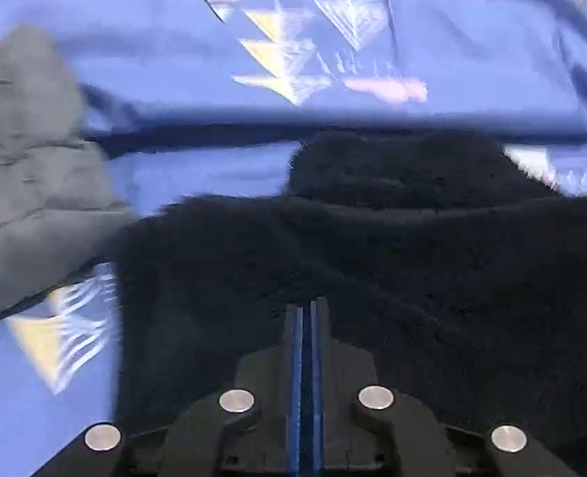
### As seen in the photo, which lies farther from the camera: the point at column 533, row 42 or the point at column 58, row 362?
The point at column 533, row 42 is the farther one.

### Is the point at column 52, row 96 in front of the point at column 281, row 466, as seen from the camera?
Nope

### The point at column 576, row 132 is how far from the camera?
Roughly 43.5 centimeters from the viewpoint.

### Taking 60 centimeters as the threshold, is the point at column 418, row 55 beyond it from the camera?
Nope

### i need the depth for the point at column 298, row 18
The depth is 40.0 centimeters.

